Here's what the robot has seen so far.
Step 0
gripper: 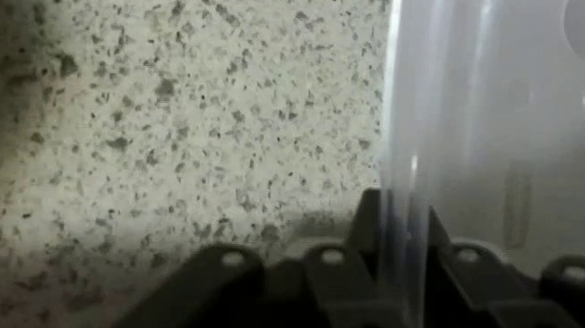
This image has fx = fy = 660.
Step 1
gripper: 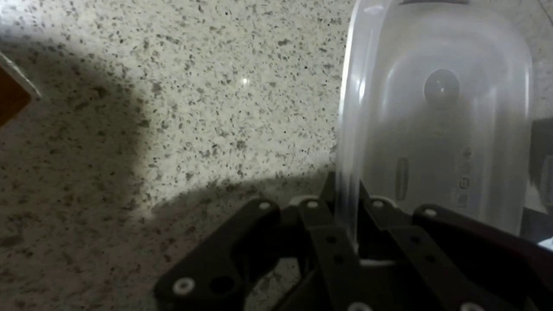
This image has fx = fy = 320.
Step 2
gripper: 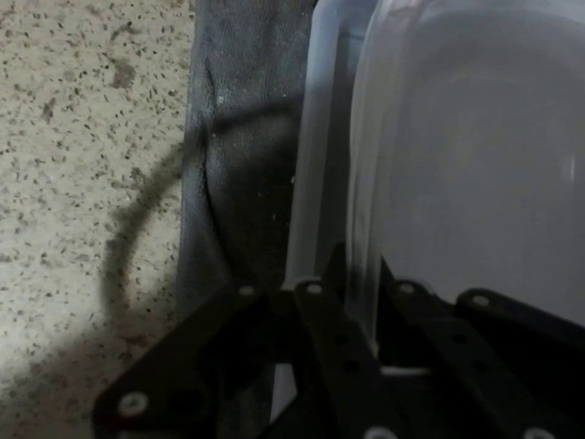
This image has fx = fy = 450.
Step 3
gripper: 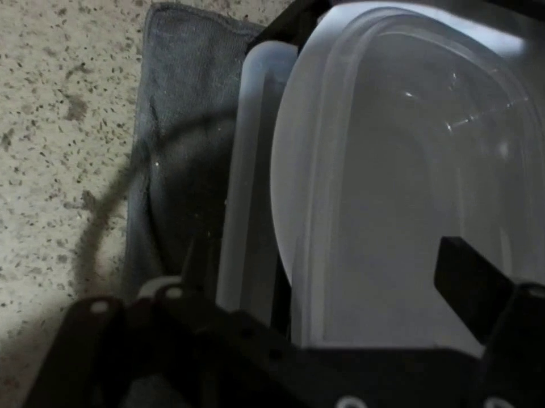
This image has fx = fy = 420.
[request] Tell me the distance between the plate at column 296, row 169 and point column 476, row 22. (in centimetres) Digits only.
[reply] 15.4
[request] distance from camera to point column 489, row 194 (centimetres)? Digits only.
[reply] 27.6
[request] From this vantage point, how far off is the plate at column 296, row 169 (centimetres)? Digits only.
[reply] 21.1
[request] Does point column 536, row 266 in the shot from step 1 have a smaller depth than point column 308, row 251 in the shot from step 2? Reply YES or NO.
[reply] YES
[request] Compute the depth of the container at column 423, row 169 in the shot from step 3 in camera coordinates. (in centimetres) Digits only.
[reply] 27.9
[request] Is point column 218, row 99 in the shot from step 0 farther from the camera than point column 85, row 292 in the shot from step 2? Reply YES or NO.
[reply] YES
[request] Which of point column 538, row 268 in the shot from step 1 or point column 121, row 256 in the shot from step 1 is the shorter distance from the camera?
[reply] point column 538, row 268 in the shot from step 1
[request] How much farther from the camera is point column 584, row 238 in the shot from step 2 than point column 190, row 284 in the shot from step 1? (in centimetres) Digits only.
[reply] 14.9
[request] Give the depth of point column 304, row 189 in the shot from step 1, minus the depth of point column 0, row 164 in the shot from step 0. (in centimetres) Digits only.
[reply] 4.7
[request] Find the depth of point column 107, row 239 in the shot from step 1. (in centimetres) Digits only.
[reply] 26.3
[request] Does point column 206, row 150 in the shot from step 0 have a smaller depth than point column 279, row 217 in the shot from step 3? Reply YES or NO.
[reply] NO
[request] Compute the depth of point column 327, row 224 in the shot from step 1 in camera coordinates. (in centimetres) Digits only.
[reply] 11.1
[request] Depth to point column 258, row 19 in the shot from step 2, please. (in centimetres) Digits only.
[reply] 26.5
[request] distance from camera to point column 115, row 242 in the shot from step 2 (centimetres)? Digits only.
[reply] 24.9
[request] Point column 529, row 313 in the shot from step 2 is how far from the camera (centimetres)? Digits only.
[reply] 11.8
